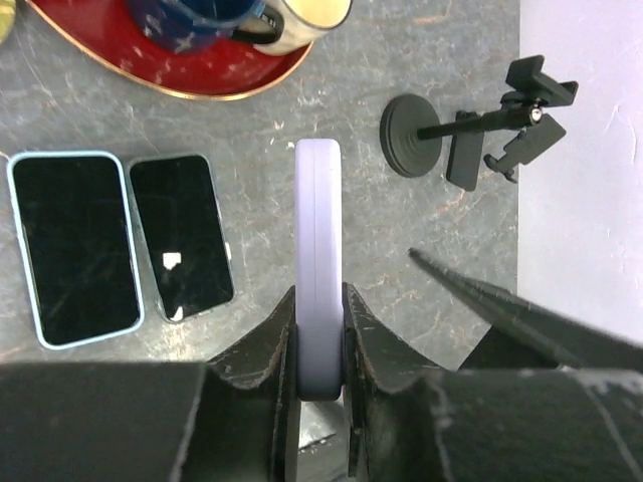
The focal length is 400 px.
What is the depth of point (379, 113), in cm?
50.7
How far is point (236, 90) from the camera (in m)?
0.377
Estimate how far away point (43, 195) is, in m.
0.290
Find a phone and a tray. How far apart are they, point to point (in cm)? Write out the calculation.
Phone: pixel (67, 195), depth ≈ 29.9 cm
Tray: pixel (228, 70), depth ≈ 37.6 cm
Difference across the image ≈ 16.6 cm
Depth difference = 37.6 − 29.9 = 7.7 cm
Straight-line distance = √(difference across the image² + depth difference²) = √(16.6² + 7.7²) = 18.3 cm
